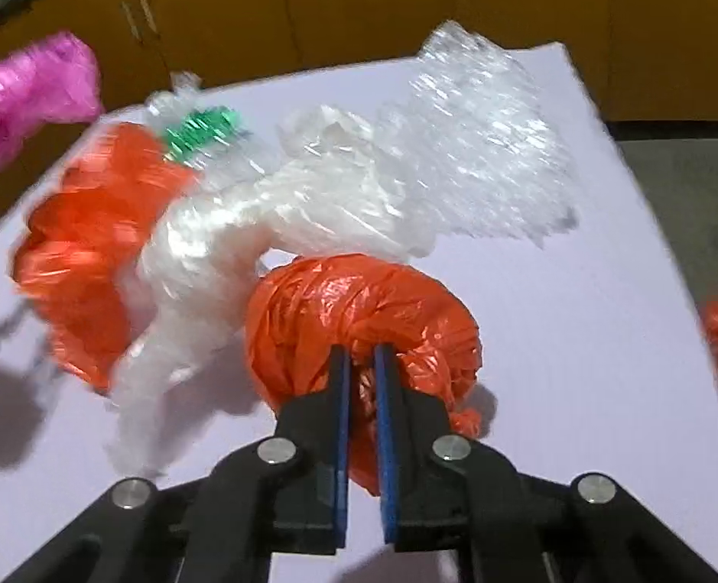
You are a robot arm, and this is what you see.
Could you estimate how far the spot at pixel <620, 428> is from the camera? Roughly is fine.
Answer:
Approx. 163 millimeters
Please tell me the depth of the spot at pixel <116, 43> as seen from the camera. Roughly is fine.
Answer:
Approx. 1018 millimeters
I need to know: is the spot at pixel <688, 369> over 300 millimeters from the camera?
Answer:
No
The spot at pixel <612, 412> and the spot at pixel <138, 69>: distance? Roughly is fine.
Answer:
Approx. 1319 millimeters
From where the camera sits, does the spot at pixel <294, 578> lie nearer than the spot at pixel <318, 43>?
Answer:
Yes
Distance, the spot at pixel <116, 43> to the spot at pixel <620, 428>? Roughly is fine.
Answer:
Approx. 1350 millimeters
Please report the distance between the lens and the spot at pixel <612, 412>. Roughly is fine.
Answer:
Approx. 168 millimeters
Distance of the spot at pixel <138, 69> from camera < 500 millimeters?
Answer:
No
